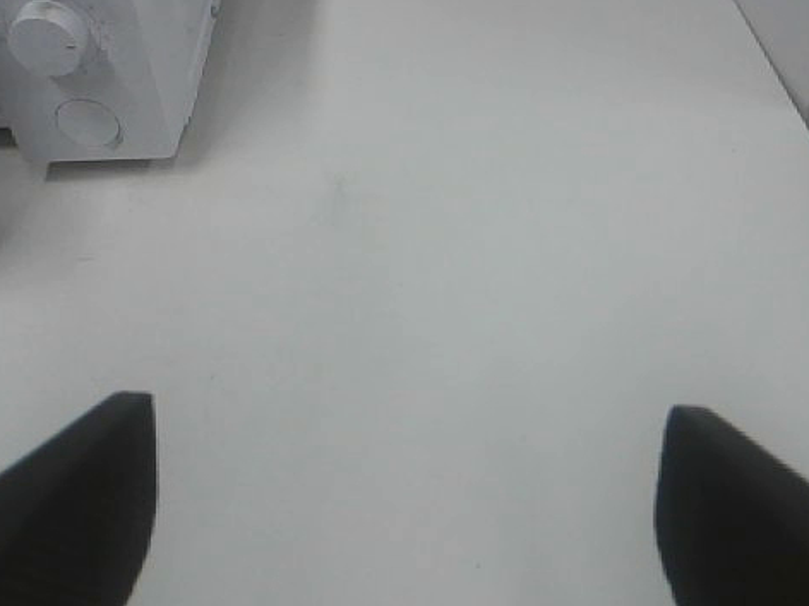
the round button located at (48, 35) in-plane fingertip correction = Left: 7in, then up: 0in
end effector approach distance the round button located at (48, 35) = 14in
